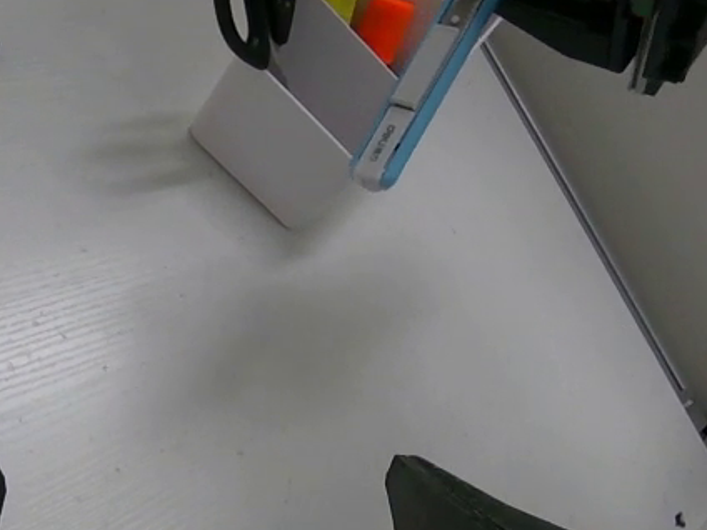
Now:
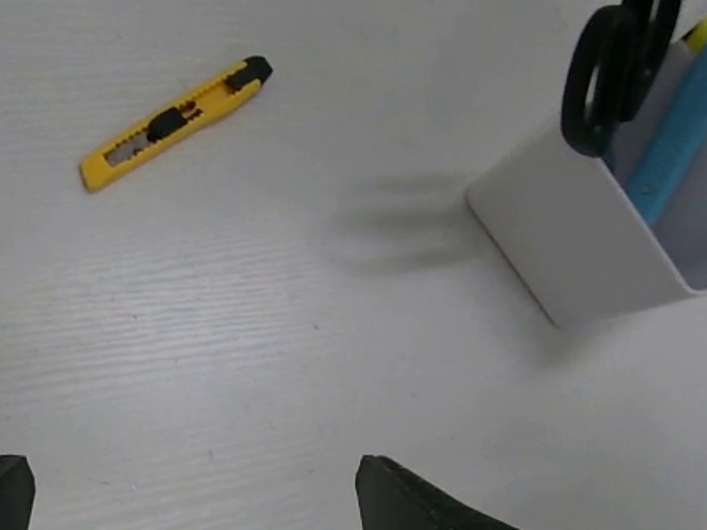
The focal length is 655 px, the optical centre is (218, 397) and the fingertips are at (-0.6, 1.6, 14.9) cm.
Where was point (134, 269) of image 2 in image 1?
out of view
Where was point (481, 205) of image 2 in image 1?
[200, 134]
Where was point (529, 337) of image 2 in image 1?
[265, 238]
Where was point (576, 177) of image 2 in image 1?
[256, 90]
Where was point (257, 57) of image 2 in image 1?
out of view
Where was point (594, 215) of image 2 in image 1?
[278, 118]
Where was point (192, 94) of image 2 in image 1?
out of view
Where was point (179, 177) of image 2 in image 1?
out of view
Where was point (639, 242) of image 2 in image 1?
[311, 131]
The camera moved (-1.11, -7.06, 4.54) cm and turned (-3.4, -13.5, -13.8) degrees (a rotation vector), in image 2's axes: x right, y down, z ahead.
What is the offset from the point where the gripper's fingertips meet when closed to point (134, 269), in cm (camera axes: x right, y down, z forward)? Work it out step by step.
In image 1: out of view, so can't triangulate
Depth ≈ 26.7 cm
Right of the camera = (x − centre x) × depth / focal length = (134 − 218) × 26.7 / 655 = -3.4 cm
Down from the camera = (y − centre y) × depth / focal length = (269 − 397) × 26.7 / 655 = -5.2 cm
From the fingertips = (right, down, depth) − fingertips = (-3.4, -5.2, 26.7) − (-0.6, 1.6, 14.9) = (-2.8, -6.8, 11.8) cm
If I closed now, would that point be between the fingertips? no
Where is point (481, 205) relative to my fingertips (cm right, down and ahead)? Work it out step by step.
In image 1: (200, 134)
Lens distortion: small
Corrected for the turn = (200, 134) rotated by (3.4, 13.5, 13.8) degrees = (429, 101)
Disparity in y = 101 − 205 = -104 px
Pixels from centre = 101 − 397 = -296 px
Depth = (focal length × move down − pixels from centre × move ahead) / disparity = (655 × (-7.06) − (-296) × 4.54) / (-104) = (-4624.3 − (-1343.84)) / (-104) = -3280.46 / (-104) = 31.5 cm
Right of the camera ≈ 12.8 cm
Down from the camera ≈ -9.3 cm
From the fingertips = (right, down, depth) − fingertips = (12.8, -9.3, 31.5) − (-0.6, 1.6, 14.9) = (13.4, -10.9, 16.6) cm
If I closed now, would that point be between the fingertips? no
